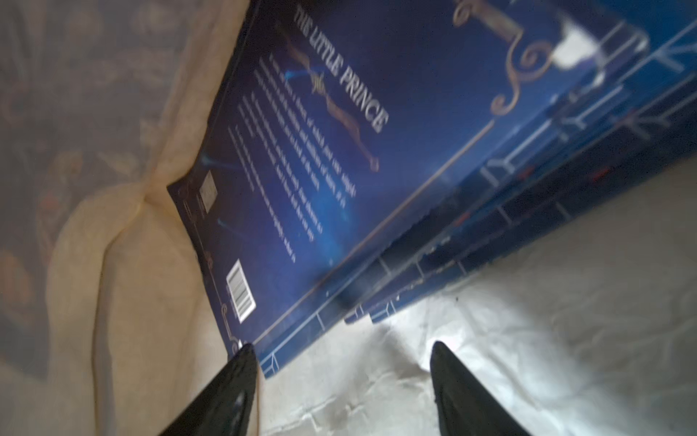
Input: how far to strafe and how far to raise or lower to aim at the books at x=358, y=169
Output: Translate 0.5 cm to the right and 5.9 cm up.
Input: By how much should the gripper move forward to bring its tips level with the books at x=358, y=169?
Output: 3.7 cm from the fingertips.
